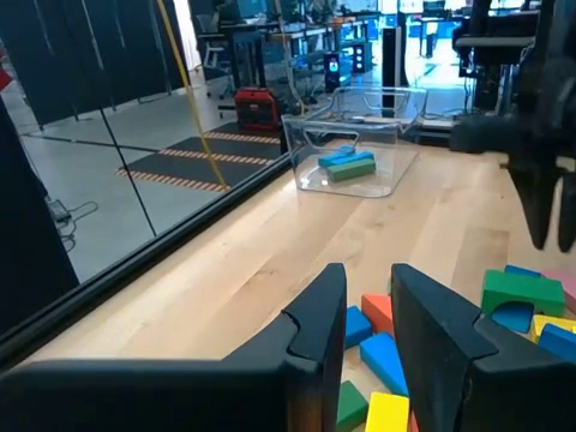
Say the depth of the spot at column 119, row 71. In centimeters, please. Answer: 506.5 cm
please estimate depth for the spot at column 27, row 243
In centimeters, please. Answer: 134.2 cm
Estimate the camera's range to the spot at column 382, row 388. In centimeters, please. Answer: 26.3 cm
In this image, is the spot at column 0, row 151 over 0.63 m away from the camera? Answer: yes
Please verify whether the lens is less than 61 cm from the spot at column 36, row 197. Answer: no
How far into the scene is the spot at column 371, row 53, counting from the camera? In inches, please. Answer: 168.5 in
